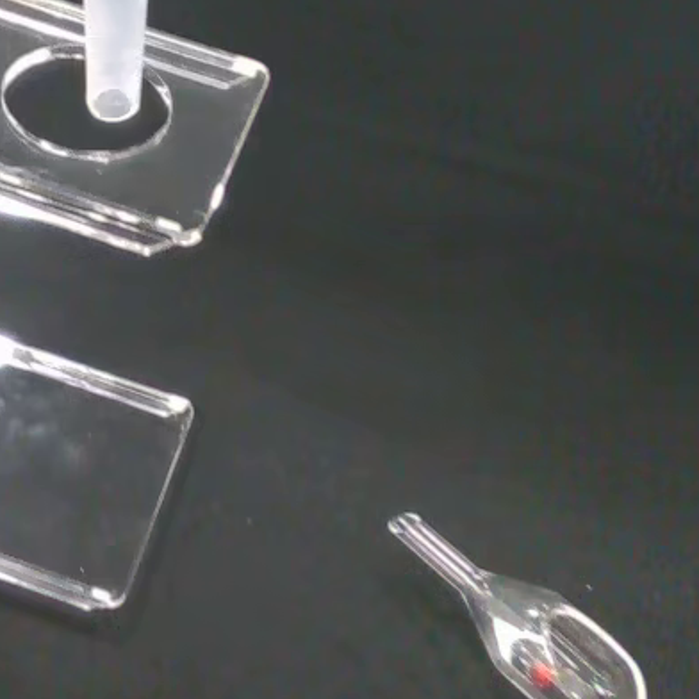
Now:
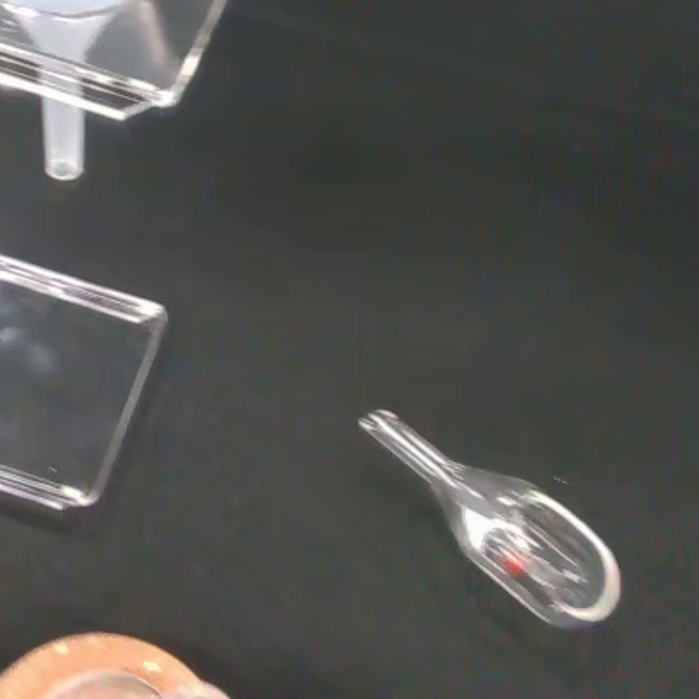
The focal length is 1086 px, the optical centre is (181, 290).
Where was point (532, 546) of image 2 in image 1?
[560, 658]
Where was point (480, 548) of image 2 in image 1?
[509, 659]
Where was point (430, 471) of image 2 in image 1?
[458, 579]
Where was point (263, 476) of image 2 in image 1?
[289, 579]
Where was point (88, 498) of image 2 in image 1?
[116, 601]
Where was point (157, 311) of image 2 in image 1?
[185, 406]
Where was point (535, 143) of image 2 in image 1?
[567, 236]
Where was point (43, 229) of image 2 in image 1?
[77, 321]
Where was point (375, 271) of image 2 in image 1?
[404, 367]
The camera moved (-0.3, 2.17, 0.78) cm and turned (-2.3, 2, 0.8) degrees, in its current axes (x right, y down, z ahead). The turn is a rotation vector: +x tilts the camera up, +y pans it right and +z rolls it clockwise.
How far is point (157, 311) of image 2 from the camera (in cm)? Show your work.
In image 1: (185, 406)
Lens distortion: small
Without the rotation = (185, 406) rotated by (2.3, -2, -0.8) degrees = (148, 362)
Disparity in y = 362 - 311 = 51 px
Pixels from centre = 362 - 290 = 72 px
Depth = (focal length × move down - pixels from centre × move ahead) / disparity = (1086 × 2.17 - 72 × 0.78) / 51 = (2356.62 - 56.16) / 51 = 2300.46 / 51 = 45.1 cm
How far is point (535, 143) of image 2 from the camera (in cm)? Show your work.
In image 1: (567, 236)
Lens distortion: small
Without the rotation = (567, 236) rotated by (2.3, -2, -0.8) degrees = (525, 188)
Disparity in y = 188 - 143 = 45 px
Pixels from centre = 188 - 290 = -102 px
Depth = (focal length × move down - pixels from centre × move ahead) / disparity = (1086 × 2.17 - (-102) × 0.78) / 45 = (2356.62 - (-79.56)) / 45 = 2436.18 / 45 = 54.1 cm
